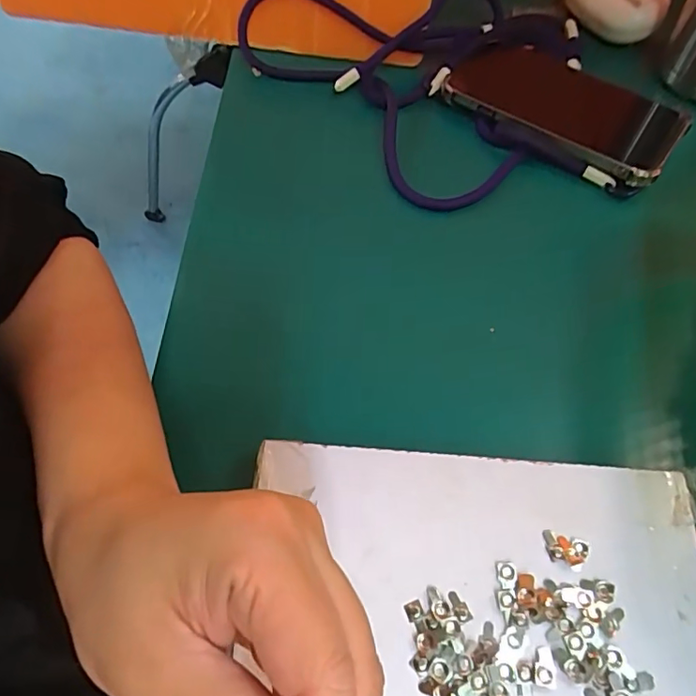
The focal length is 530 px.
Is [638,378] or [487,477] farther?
[638,378]

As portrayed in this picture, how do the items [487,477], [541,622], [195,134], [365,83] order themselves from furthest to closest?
[195,134] > [365,83] > [487,477] > [541,622]

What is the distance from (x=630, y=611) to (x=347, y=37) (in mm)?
421

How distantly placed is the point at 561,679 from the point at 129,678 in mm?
173

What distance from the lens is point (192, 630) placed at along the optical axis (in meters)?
0.139

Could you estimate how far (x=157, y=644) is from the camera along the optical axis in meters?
0.135

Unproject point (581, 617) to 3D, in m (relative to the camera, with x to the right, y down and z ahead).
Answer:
(0.100, 0.116, 0.224)

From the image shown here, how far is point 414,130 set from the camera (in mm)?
394

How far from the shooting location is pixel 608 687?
0.696 ft

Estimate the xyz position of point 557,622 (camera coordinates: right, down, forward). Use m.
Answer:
(0.090, 0.117, 0.223)

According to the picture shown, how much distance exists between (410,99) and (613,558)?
346 mm

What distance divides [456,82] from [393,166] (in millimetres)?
92

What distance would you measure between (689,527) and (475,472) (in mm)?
99

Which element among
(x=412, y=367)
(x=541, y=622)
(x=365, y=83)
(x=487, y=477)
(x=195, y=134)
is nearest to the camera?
(x=541, y=622)

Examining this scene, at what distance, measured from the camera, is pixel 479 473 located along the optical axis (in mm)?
255

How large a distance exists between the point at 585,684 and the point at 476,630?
46 millimetres

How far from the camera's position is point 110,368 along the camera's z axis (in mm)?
242

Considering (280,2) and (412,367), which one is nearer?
(280,2)

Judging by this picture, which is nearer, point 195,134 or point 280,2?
point 280,2

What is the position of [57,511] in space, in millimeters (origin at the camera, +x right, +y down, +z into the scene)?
(-102, 57, 182)

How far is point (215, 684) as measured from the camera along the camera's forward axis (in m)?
0.132

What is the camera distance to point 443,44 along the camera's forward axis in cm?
41.4

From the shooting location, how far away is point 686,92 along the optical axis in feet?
1.351
